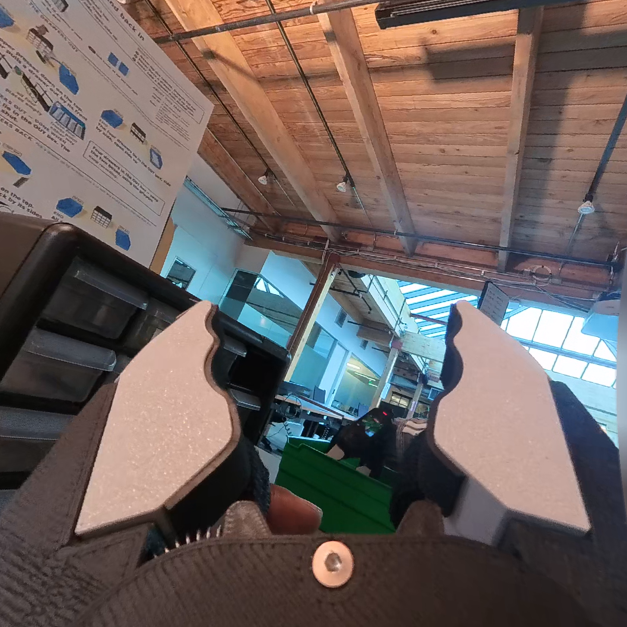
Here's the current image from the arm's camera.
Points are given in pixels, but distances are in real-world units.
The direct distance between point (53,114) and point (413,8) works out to 2.25 m.
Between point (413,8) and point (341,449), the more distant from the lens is point (413,8).
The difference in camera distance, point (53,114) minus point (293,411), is -3.01 m.
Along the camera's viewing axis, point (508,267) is 4.32 m out.
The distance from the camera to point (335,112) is 3.50 m.
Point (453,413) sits 0.07 m from the camera.
